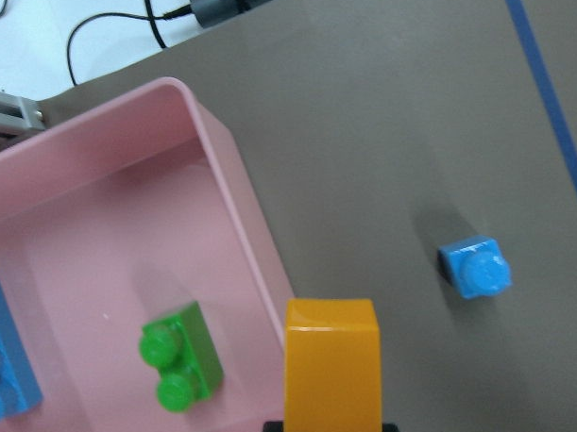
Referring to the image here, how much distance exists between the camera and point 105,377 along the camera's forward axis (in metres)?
0.365

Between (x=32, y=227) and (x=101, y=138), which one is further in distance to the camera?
(x=32, y=227)

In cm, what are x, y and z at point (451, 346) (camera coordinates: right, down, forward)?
(11.9, 9.6, 31.9)

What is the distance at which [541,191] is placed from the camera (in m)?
0.305

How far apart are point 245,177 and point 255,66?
3.46 inches

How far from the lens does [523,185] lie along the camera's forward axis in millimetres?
306

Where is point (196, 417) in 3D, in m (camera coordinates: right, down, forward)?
(-0.073, 0.162, 0.353)

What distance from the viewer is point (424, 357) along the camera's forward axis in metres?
0.322

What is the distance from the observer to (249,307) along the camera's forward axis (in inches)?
13.49

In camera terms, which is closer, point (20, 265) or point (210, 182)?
point (210, 182)

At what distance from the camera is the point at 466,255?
278mm

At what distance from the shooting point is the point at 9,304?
377mm

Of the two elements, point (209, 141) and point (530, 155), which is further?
point (530, 155)

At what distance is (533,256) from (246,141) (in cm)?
22.5

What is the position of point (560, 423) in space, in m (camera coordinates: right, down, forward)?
(0.194, 0.148, 0.308)

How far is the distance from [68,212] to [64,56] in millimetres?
218

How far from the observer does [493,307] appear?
1.027 ft

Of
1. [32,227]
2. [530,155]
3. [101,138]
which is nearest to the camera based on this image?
[101,138]

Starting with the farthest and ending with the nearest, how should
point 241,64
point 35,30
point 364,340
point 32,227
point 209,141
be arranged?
point 35,30
point 32,227
point 241,64
point 209,141
point 364,340

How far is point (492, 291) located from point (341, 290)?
4.24 inches

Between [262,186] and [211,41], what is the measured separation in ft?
0.394

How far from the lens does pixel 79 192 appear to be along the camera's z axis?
0.362 m

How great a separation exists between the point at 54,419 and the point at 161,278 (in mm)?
158
